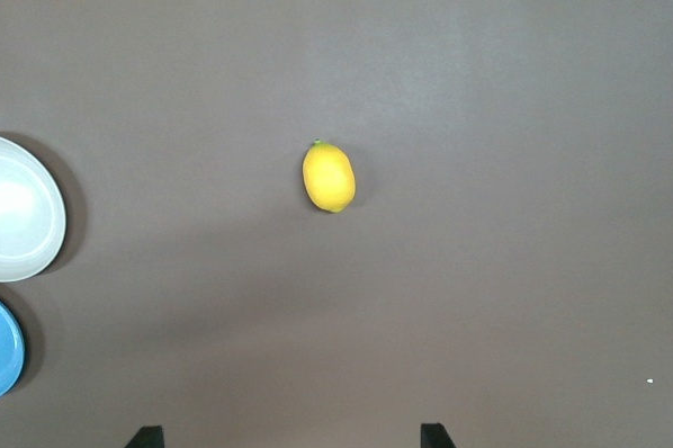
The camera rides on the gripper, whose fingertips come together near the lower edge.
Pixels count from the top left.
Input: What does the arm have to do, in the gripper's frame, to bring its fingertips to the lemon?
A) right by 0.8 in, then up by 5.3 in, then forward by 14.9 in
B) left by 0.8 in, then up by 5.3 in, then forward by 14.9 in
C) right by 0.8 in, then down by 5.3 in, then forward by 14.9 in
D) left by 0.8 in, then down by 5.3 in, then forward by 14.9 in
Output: A
